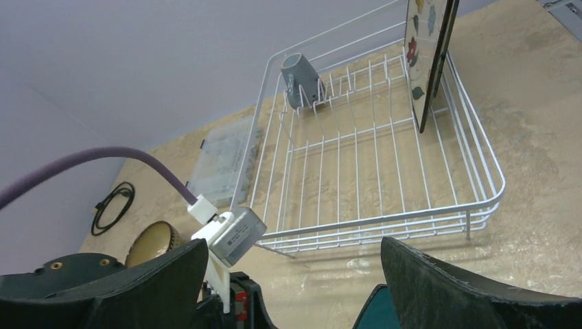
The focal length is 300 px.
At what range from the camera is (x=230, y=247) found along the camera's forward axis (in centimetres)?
22.1

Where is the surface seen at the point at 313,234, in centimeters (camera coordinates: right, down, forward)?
(2.6, 10.1, 45.2)

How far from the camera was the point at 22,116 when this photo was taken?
75.8 centimetres

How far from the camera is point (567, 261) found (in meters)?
0.289

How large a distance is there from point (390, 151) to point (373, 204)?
0.311ft

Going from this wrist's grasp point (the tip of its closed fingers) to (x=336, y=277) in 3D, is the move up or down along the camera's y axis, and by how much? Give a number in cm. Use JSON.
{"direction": "down", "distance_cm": 11.0}

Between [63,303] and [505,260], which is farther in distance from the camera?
[505,260]

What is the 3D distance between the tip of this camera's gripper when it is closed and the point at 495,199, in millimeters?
197

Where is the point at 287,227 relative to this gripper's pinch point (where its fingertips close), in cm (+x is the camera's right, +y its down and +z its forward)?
(-1.3, 6.0, 33.8)

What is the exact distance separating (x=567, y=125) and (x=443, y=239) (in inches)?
8.25

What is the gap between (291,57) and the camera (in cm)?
56.2

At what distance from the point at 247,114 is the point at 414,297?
27.40 inches

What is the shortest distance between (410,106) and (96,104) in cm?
82.2

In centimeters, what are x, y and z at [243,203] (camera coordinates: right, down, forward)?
(-9.9, 6.8, 56.6)

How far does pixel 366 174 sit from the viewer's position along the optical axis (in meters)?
0.467

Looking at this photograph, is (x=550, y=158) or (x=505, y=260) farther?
(x=550, y=158)

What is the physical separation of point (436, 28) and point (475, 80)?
0.576 feet

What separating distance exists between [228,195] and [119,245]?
34.6cm

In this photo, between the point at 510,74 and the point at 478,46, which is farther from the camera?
the point at 478,46

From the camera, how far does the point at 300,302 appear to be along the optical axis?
40.0cm

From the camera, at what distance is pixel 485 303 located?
2.59 inches

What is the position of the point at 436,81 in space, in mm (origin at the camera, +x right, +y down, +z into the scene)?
(172, -108, 365)

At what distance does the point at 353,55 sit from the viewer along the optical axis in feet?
2.167

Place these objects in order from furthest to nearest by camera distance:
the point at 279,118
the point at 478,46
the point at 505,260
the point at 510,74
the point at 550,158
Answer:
the point at 279,118 > the point at 478,46 > the point at 510,74 > the point at 550,158 > the point at 505,260

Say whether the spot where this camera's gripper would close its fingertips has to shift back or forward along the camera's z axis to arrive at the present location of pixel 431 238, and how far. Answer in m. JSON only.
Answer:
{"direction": "forward", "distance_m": 0.217}

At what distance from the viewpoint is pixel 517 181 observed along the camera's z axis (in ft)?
1.156

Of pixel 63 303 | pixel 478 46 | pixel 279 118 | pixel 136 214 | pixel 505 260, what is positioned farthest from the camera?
pixel 136 214
